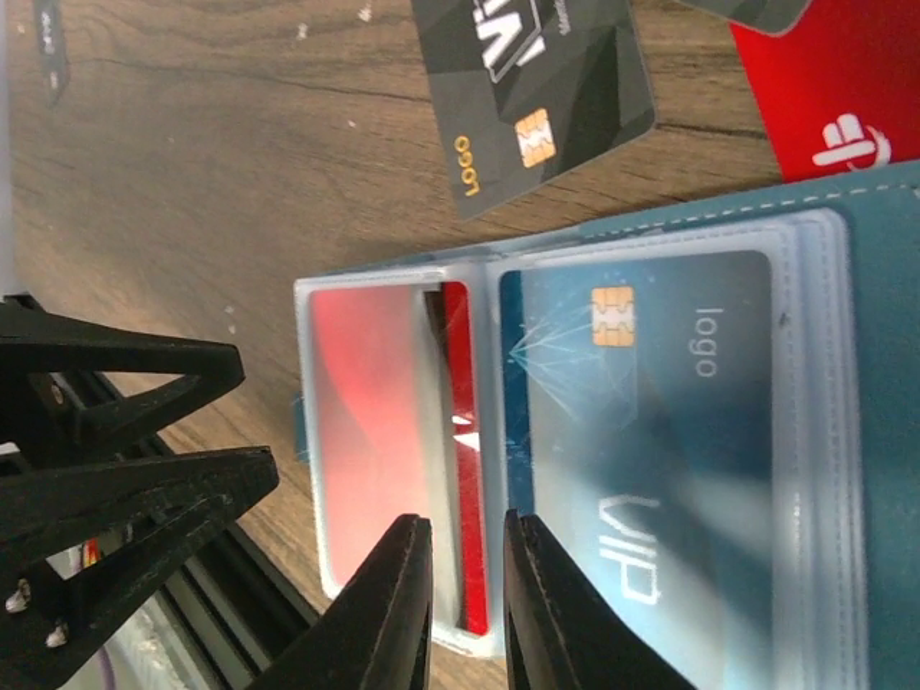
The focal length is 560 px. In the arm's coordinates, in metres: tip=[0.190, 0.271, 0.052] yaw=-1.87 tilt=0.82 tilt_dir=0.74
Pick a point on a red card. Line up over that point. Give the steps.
Red card: at (835, 82)
Spot straight below the gripper: (558, 505)
Error right in the picture ≈ 0.045 m
Error up in the picture ≈ 0.076 m
Picture right, in the arm's axes = (cos(yaw), sin(yaw)) = (cos(-1.87), sin(-1.87)) = (-0.295, -0.956)
Picture up, in the arm's axes = (-sin(yaw), cos(yaw)) = (0.956, -0.295)
Move = error right × picture right + error up × picture up = 0.045 × (-0.295, -0.956) + 0.076 × (0.956, -0.295) = (0.059, -0.065) m
Target = tip + move = (0.190, 0.271) + (0.059, -0.065) = (0.249, 0.206) m
Distance to move = √(0.059² + (-0.065)²) = 0.088 m
Lined up already (within 0.02 m)? 0.088 ≥ 0.02, so no
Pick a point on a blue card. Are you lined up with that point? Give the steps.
Blue card: at (637, 370)
Spot straight below the gripper: (558, 505)
Error right in the picture ≈ 0.017 m
Error up in the picture ≈ 0.029 m
Picture right, in the arm's axes = (cos(yaw), sin(yaw)) = (cos(-1.87), sin(-1.87)) = (-0.295, -0.956)
Picture up, in the arm's axes = (-sin(yaw), cos(yaw)) = (0.956, -0.295)
Move = error right × picture right + error up × picture up = 0.017 × (-0.295, -0.956) + 0.029 × (0.956, -0.295) = (0.023, -0.025) m
Target = tip + move = (0.190, 0.271) + (0.023, -0.025) = (0.213, 0.246) m
Distance to move = √(0.023² + (-0.025)²) = 0.034 m
Lined up (within 0.02 m)? 0.034 ≥ 0.02, so no
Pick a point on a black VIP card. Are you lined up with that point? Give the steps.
Black VIP card: at (538, 82)
Spot straight below the gripper: (558, 505)
Error right in the picture ≈ -0.011 m
Error up in the picture ≈ 0.091 m
Picture right, in the arm's axes = (cos(yaw), sin(yaw)) = (cos(-1.87), sin(-1.87)) = (-0.295, -0.956)
Picture up, in the arm's axes = (-sin(yaw), cos(yaw)) = (0.956, -0.295)
Move = error right × picture right + error up × picture up = -0.011 × (-0.295, -0.956) + 0.091 × (0.956, -0.295) = (0.090, -0.016) m
Target = tip + move = (0.190, 0.271) + (0.090, -0.016) = (0.280, 0.255) m
Distance to move = √(0.090² + (-0.016)²) = 0.091 m
Lined up (within 0.02 m)? 0.091 ≥ 0.02, so no
